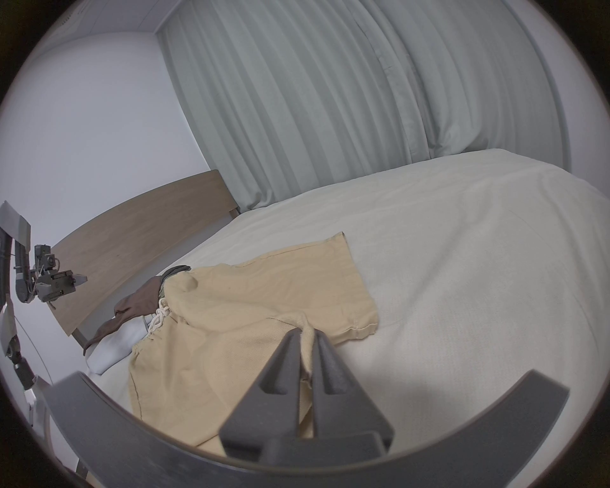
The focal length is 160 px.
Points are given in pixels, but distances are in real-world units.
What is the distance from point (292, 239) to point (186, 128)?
152.9cm

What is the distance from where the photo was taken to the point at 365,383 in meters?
0.098

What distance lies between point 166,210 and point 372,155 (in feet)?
4.465

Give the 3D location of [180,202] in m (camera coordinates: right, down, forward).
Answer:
(-0.862, -0.295, 0.960)

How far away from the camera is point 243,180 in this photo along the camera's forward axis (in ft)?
4.049

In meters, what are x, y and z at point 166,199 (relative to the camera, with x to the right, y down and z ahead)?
(-0.919, -0.304, 0.874)

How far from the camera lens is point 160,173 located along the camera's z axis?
2.904ft

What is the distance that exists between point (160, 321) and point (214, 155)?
1.329 m

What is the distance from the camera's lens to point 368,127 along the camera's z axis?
81.1cm

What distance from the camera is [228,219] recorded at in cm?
131.9

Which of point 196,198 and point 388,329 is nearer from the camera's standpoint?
point 388,329

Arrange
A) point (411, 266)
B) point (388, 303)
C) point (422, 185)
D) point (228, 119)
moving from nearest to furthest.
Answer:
point (388, 303)
point (411, 266)
point (422, 185)
point (228, 119)

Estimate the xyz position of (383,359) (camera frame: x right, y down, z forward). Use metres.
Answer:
(0.063, 0.092, 0.108)

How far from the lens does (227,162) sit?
46.12 inches

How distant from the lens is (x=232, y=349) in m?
0.127

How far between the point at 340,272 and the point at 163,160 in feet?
4.739

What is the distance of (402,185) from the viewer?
49.3 centimetres

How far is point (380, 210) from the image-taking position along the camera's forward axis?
37.5 cm

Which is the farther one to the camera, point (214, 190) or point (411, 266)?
point (214, 190)

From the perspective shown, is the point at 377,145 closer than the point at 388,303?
No

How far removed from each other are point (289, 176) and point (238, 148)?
467 mm

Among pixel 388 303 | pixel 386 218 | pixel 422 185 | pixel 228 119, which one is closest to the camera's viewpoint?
pixel 388 303

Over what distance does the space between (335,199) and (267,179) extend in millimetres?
774
